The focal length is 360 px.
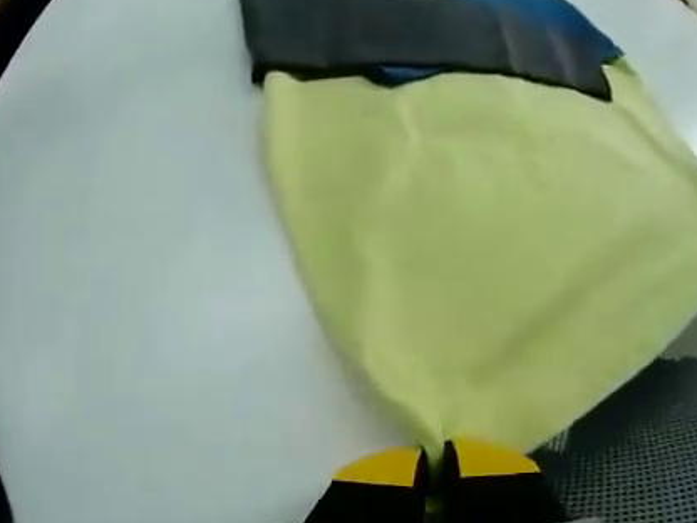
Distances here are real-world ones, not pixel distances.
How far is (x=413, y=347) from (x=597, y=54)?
1.090 ft

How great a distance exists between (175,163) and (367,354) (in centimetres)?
14.2

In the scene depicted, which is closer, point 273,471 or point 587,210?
point 273,471

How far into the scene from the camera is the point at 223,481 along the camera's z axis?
0.123m

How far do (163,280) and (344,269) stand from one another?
0.087 meters

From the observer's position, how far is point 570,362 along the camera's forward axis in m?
0.134

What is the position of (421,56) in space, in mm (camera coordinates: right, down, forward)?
(41, -137, 204)

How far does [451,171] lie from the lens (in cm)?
17.5

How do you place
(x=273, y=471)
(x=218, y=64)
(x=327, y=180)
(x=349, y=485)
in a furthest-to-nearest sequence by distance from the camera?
(x=218, y=64) → (x=327, y=180) → (x=273, y=471) → (x=349, y=485)

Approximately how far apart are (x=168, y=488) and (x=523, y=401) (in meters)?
0.161

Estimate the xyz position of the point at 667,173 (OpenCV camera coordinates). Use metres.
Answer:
(0.250, -0.079, 0.193)

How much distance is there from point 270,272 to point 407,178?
0.263 ft

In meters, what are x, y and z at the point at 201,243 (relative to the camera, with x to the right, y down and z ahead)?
(-0.070, -0.009, 0.158)

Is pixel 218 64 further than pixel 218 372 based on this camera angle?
Yes

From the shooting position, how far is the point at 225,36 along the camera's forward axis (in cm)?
21.5

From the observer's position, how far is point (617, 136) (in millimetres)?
199

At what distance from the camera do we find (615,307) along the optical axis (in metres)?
0.153

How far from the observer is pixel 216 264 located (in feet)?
0.510

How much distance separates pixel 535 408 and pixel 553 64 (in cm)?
25.8

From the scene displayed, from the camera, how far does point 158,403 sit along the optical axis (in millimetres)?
133

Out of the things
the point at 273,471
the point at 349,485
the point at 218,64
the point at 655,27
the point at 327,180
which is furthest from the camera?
the point at 655,27

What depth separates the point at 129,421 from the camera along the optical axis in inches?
5.08

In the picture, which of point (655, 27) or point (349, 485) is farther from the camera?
point (655, 27)
